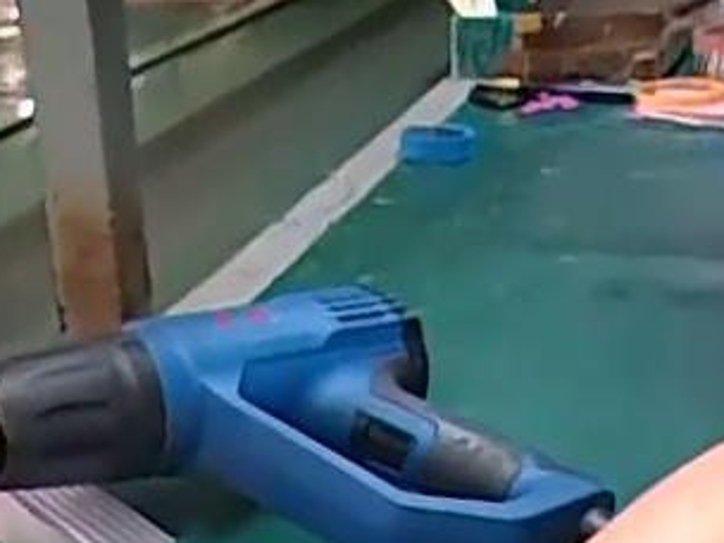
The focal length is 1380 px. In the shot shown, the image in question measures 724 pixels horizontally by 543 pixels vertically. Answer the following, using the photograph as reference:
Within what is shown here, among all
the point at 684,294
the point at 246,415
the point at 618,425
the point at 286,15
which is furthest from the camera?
the point at 286,15

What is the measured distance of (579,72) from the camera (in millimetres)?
1462

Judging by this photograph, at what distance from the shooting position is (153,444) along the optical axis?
0.575m

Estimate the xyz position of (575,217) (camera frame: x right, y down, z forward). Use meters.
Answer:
(0.158, -0.039, 1.057)

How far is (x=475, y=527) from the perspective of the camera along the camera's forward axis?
21.39 inches

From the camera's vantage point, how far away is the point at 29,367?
0.547 metres

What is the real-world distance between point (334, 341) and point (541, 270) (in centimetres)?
34.4

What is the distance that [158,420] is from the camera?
576 millimetres

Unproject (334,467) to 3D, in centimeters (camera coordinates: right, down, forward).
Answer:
(-1.1, 7.9, 55.3)

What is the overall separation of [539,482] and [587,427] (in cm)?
19.7

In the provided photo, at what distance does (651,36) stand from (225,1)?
106.1 cm

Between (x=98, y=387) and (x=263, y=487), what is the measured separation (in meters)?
0.082

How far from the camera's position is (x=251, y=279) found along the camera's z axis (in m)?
0.997

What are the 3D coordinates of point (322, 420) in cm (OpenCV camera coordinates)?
(-1.7, 6.6, 60.6)

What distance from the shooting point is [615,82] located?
146.9cm

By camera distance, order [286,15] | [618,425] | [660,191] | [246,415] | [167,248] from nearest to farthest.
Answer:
[246,415] < [618,425] < [660,191] < [167,248] < [286,15]

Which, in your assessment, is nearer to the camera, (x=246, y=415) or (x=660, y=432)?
(x=246, y=415)

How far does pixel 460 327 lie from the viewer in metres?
0.858

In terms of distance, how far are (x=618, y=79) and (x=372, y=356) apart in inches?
35.00

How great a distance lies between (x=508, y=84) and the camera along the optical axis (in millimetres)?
1466

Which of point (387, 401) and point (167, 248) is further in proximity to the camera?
point (167, 248)

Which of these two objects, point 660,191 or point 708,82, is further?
point 708,82

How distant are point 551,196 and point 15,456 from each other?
2.127ft
